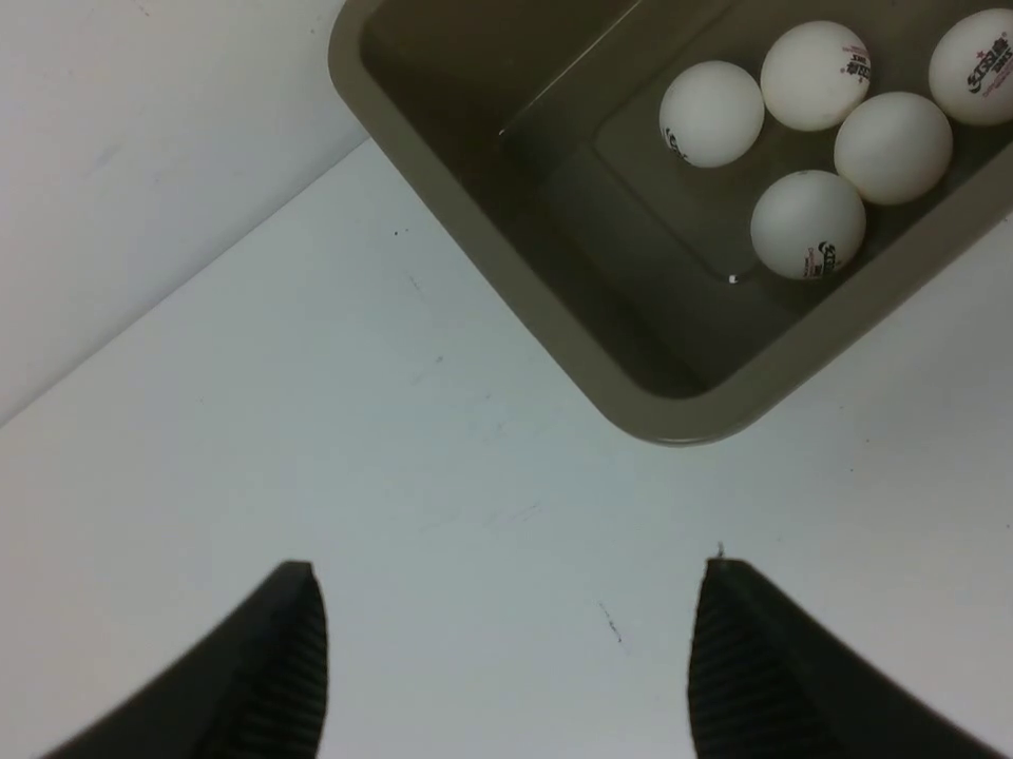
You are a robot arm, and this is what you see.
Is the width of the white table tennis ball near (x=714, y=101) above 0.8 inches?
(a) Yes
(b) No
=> a
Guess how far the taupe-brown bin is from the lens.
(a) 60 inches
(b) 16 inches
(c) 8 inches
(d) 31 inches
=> b
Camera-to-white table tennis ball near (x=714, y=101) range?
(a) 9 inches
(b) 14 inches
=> b
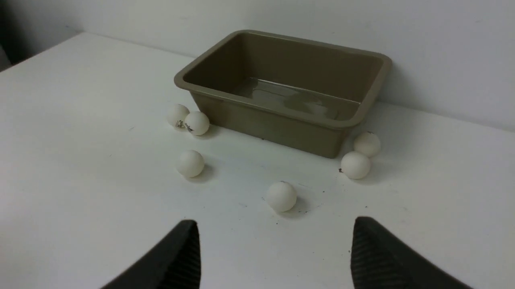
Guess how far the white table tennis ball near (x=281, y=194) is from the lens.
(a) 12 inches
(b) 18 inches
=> b
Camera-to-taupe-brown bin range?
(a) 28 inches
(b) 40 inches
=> a
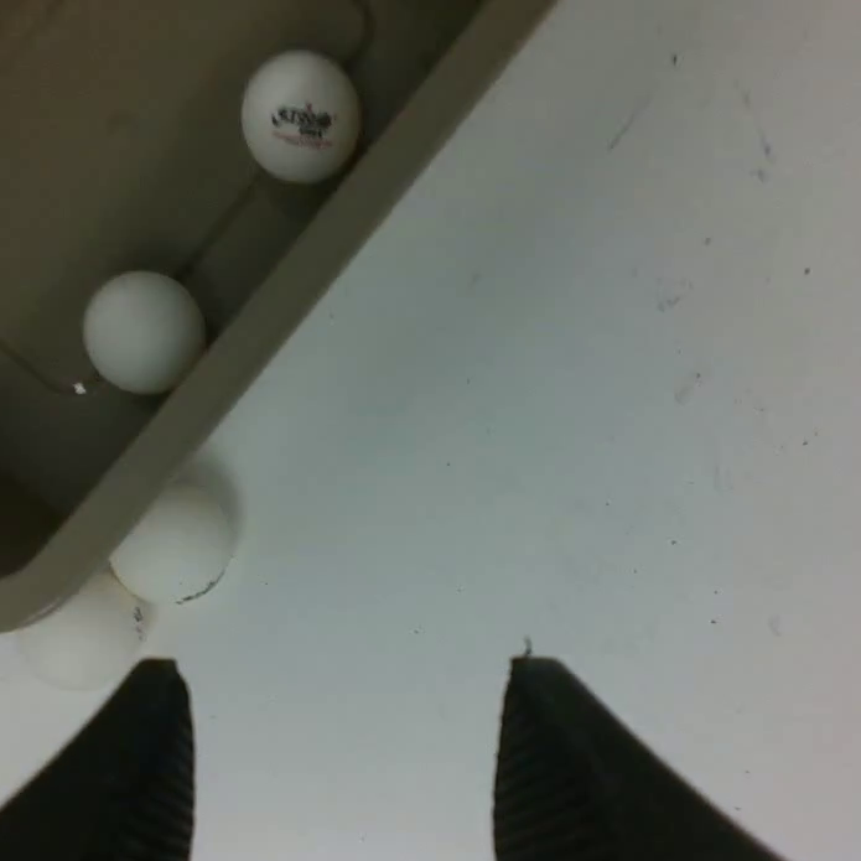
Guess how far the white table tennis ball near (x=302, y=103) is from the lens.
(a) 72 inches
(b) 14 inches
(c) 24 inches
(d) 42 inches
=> b
